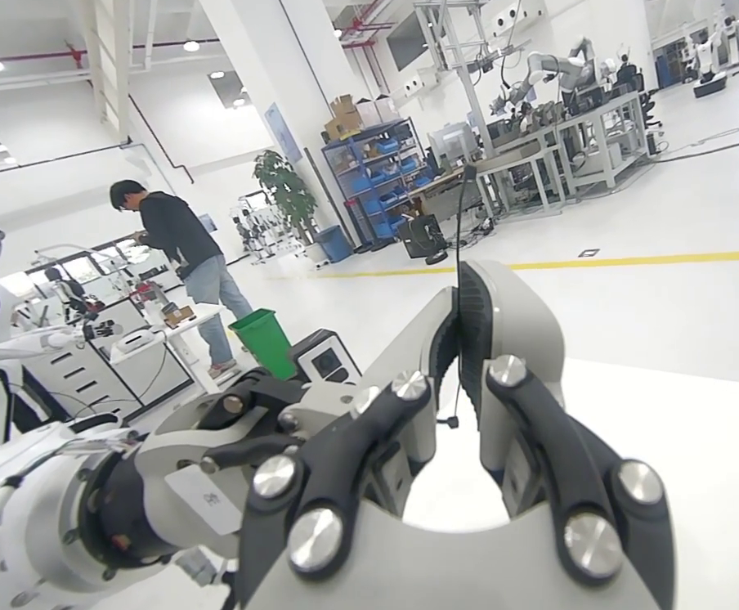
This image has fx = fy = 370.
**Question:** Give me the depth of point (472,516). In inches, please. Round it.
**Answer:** 14 inches.

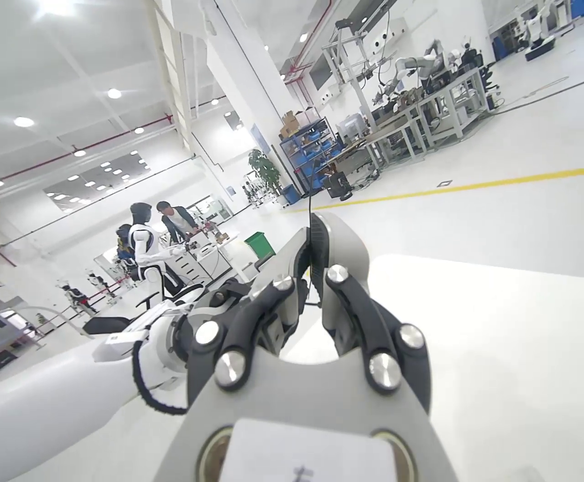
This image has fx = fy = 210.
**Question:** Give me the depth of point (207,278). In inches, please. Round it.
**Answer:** 128 inches.

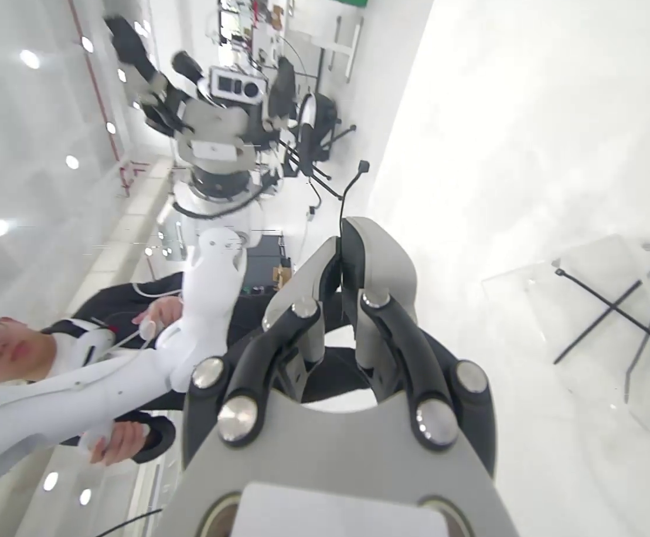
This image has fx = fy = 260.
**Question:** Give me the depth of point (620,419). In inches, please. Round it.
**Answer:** 6 inches.

